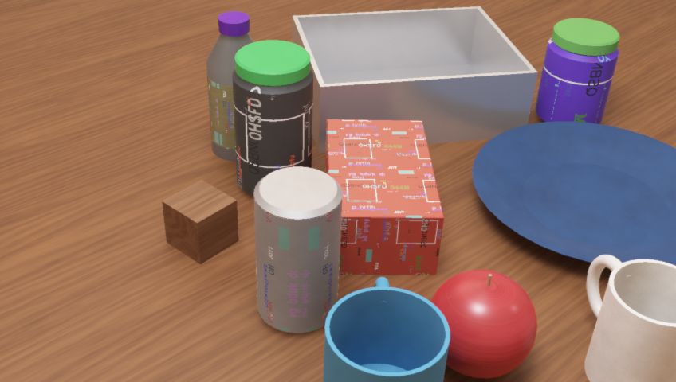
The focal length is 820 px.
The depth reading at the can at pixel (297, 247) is 60.1 cm.
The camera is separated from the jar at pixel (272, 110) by 73.9 cm.
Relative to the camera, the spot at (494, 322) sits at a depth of 58.0 cm.
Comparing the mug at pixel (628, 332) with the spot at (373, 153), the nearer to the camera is the mug at pixel (628, 332).
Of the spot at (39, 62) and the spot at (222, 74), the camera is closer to the spot at (222, 74).
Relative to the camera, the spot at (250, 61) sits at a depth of 73.7 cm.
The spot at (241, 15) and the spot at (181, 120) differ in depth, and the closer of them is the spot at (241, 15).
